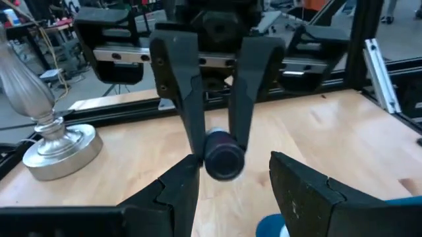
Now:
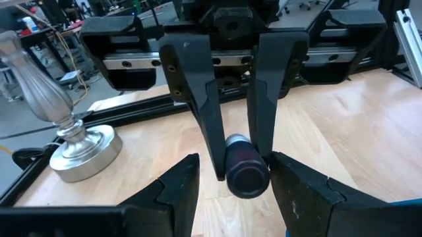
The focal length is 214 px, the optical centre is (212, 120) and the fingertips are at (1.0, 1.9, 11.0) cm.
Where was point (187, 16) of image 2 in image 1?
[179, 17]
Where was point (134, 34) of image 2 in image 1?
[127, 28]
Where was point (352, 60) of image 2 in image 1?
[323, 72]
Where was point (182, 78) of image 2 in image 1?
[170, 71]
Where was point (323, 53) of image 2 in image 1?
[298, 63]
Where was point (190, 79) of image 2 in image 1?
[177, 73]
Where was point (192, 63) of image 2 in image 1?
[180, 57]
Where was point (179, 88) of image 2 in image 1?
[165, 83]
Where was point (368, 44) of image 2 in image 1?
[337, 59]
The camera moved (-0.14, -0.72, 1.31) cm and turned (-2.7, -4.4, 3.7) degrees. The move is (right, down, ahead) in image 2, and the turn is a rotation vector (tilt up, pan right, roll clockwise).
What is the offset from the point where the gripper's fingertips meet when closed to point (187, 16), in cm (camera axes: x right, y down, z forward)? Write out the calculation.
In image 1: (179, 17)
Lens distortion: small
With the camera's turn undone = (179, 17) rotated by (2.7, 4.4, -3.7) degrees = (188, 7)
Parallax in y = 7 - 16 = -9 px, too small to triangulate
Estimated depth ≈ 13.2 cm
Right of the camera = (x - centre x) × depth / focal length = (187 - 212) × 13.2 / 214 = -1.5 cm
Down from the camera = (y - centre y) × depth / focal length = (16 - 120) × 13.2 / 214 = -6.4 cm
From the fingertips = (right, down, depth) - fingertips = (-1.5, -6.4, 13.2) - (1.0, 1.9, 11.0) = (-2.5, -8.3, 2.2) cm
If I closed now, would that point be between the fingertips? no
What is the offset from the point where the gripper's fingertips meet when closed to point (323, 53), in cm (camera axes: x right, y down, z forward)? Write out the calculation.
In image 1: (298, 63)
Lens distortion: small
With the camera's turn undone = (298, 63) rotated by (2.7, 4.4, -3.7) degrees = (315, 44)
Parallax in y = 44 - 53 = -9 px, too small to triangulate
Estimated depth ≈ 14.0 cm
Right of the camera = (x - centre x) × depth / focal length = (323 - 212) × 14.0 / 214 = 7.3 cm
Down from the camera = (y - centre y) × depth / focal length = (53 - 120) × 14.0 / 214 = -4.4 cm
From the fingertips = (right, down, depth) - fingertips = (7.3, -4.4, 14.0) - (1.0, 1.9, 11.0) = (6.3, -6.3, 3.0) cm
If I closed now, would that point be between the fingertips? no
